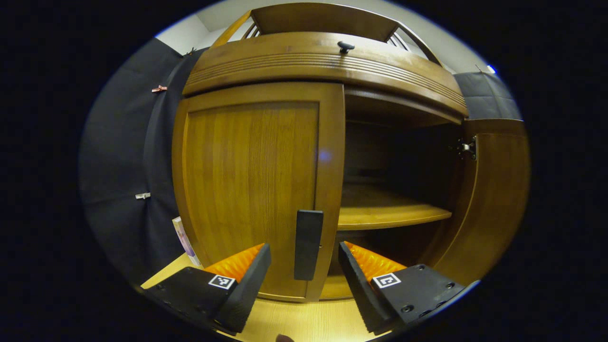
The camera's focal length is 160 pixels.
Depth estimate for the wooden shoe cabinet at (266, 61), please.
16.6 cm
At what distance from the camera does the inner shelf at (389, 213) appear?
24.0 cm
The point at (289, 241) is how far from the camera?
21.6 cm
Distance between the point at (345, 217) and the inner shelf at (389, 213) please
9.1 cm
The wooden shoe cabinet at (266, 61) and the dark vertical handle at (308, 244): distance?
30.4 cm
